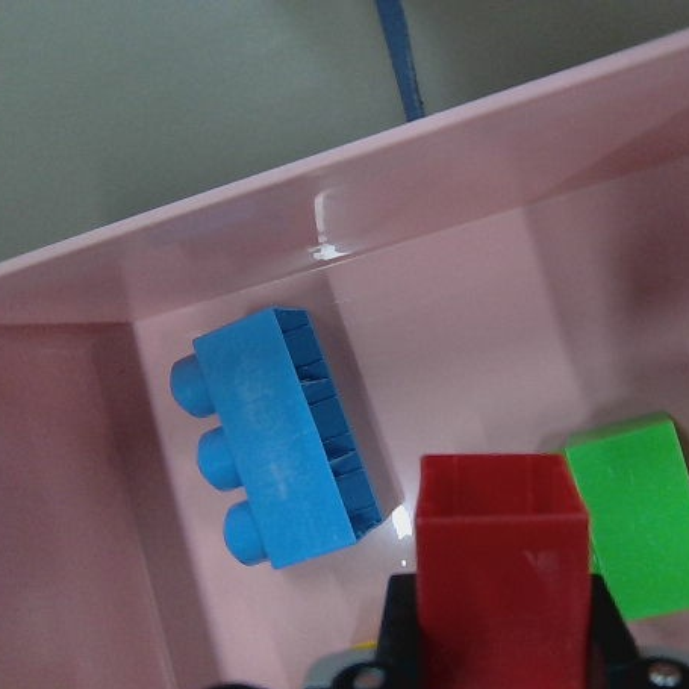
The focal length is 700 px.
Q: 30 cm forward along the gripper axis — would that still leave it short of the box @ (674, 226)? Return a boolean.
A: false
Q: So is the blue block @ (256, 371) left of the fingers, or right of them?
A: left
Q: What distance along the pointing axis separates the jaws from the green block @ (650, 545), in centimeters? No need to be exact. Number only.
A: 8
Q: do i go right to grab the green block @ (650, 545)? Return a boolean.
A: true
Q: Does the box @ (674, 226) lie left or right of the jaws?
A: right
Q: Ignoring left-right and up-down, how far ahead of the fingers along the approach axis is the blue block @ (256, 371), in centimeters? No need to be exact. Number only.
A: 12
Q: What about the red block @ (503, 521), within 3.1 cm of the jaw tips? Return a boolean.
A: false
